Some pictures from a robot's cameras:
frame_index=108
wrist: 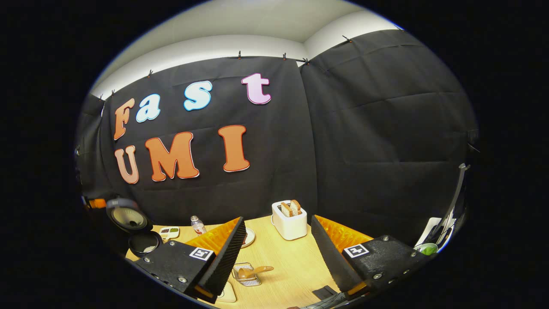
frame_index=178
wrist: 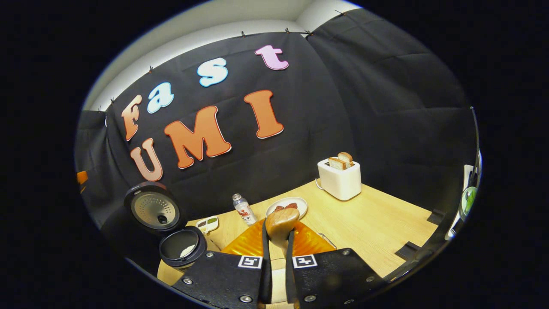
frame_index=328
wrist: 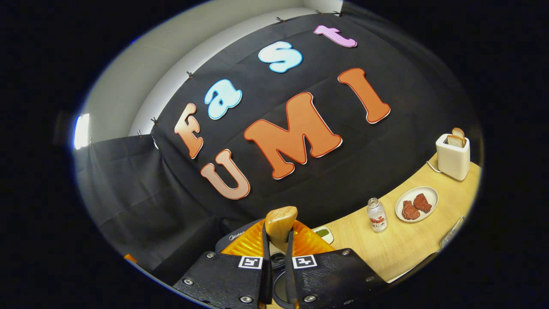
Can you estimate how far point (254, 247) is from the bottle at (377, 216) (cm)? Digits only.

45.4

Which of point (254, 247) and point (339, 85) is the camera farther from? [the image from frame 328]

point (339, 85)

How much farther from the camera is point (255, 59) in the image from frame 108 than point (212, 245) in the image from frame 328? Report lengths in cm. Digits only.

12.4

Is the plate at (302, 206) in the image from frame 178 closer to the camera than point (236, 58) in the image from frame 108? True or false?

True

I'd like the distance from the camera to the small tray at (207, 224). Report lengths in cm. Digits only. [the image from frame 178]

64.3

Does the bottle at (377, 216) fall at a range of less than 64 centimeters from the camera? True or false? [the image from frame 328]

True

